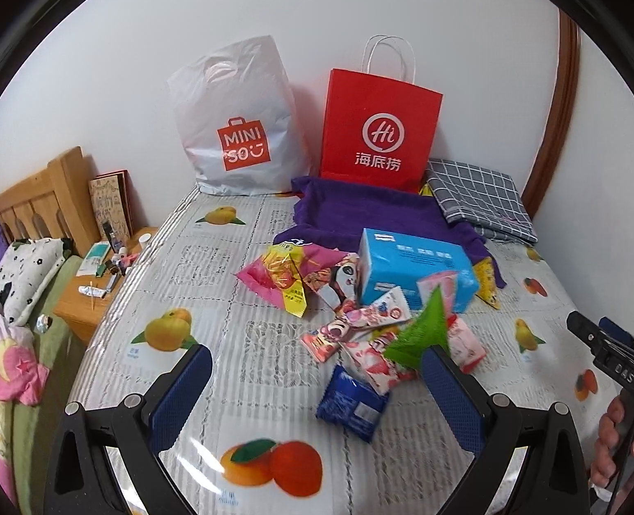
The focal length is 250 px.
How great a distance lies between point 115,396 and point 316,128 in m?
0.62

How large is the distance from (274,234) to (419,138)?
35.1cm

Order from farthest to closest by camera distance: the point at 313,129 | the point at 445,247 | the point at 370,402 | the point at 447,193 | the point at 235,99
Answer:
the point at 313,129, the point at 447,193, the point at 235,99, the point at 445,247, the point at 370,402

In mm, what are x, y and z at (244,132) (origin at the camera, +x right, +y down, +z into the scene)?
(-132, -232, 413)

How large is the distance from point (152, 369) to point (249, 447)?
0.12m

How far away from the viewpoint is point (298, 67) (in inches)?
17.48

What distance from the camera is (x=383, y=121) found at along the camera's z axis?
432 mm

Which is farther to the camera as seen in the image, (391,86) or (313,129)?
(313,129)

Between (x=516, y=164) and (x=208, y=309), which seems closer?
(x=208, y=309)

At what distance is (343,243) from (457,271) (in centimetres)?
16.2

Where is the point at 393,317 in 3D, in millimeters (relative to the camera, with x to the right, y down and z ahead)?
(85, 66, 265)

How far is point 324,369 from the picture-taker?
0.749 feet

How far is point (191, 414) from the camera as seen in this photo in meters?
0.17

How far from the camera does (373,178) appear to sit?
51.3cm

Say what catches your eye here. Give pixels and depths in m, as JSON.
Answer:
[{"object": "green packet", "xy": [420, 334], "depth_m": 0.213}, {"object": "dark blue packet", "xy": [351, 400], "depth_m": 0.187}, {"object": "folded grey checked cloth", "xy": [480, 197], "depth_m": 0.534}, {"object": "blue box", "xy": [412, 267], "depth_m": 0.279}, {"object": "white MINISO bag", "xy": [240, 121], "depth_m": 0.393}, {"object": "red paper bag", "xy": [379, 129], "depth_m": 0.443}]

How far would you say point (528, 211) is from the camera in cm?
61.9

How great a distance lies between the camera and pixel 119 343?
210 millimetres

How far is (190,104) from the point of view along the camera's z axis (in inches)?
14.15
